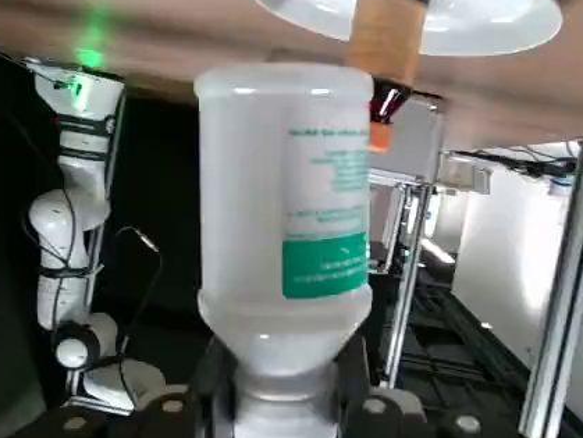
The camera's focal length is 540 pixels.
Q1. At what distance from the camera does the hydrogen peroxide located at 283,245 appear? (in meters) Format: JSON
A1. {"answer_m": 0.12}

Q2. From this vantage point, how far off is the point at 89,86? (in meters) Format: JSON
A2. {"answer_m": 1.25}

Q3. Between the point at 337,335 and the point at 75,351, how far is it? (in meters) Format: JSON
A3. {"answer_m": 1.34}

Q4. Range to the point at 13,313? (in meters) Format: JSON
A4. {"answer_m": 1.34}

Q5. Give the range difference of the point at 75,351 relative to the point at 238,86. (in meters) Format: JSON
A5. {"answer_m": 1.21}

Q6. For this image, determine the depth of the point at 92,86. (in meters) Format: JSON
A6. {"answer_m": 1.25}

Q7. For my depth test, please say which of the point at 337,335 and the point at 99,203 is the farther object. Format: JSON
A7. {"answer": "point at 99,203"}

